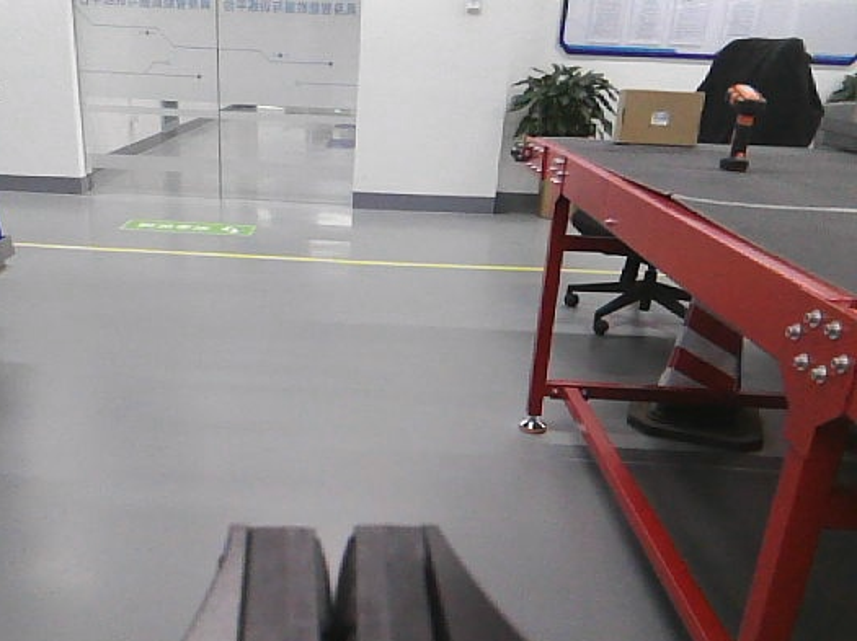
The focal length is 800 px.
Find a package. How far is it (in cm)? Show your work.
Position in the image: (652, 114)
Edges: (618, 116), (700, 119)
Apparent size = sqrt((700 - 618)**2 + (119 - 116)**2) = 82 px
Real size ~ 22.9 cm
Distance from the camera = focal length * real size / apparent size = 800 * 22.9 / 82 = 223.4 cm
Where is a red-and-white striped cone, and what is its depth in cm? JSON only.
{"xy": [706, 351], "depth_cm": 222.0}
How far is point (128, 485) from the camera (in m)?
1.927
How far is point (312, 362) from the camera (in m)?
2.702
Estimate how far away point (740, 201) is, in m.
1.457
